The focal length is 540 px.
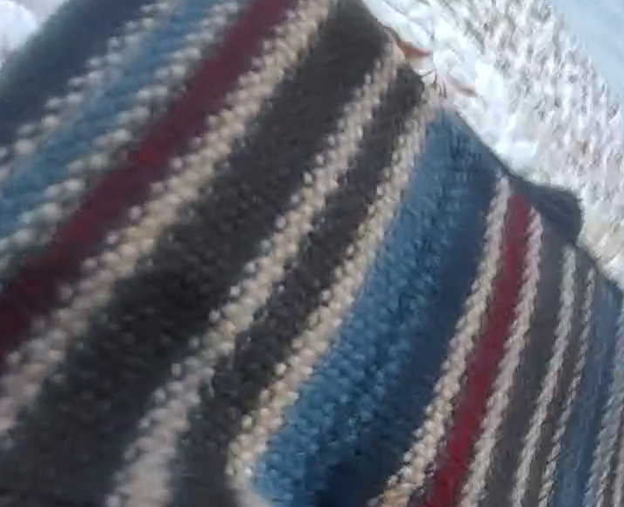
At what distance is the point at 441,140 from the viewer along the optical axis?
163 mm

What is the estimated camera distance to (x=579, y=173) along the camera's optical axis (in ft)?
0.978

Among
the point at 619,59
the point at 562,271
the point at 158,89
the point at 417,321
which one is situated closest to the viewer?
the point at 158,89

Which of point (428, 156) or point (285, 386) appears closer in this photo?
point (285, 386)

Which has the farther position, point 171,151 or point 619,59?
point 619,59

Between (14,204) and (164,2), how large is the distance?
0.193 feet

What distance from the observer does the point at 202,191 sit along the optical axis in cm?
10.2

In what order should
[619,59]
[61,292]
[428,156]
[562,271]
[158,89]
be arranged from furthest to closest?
[619,59], [562,271], [428,156], [158,89], [61,292]

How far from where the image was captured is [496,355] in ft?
0.511

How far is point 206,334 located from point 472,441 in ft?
0.281

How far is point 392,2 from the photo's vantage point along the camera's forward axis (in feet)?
0.703

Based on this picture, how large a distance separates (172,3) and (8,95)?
42 mm

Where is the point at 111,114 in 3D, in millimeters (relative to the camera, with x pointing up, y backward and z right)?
(28, -96, -37)

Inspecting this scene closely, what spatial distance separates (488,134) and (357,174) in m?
0.129

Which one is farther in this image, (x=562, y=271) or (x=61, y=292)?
(x=562, y=271)

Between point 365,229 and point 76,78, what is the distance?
74mm

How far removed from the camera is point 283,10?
127 mm

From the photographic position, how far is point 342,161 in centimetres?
13.0

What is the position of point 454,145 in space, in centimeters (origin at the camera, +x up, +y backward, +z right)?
(3.6, -16.9, 4.6)

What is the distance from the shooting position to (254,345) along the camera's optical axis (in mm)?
103

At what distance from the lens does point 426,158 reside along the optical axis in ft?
0.508

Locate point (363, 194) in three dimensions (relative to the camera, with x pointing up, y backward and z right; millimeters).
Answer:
(15, -132, 13)

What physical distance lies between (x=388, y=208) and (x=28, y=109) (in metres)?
0.088
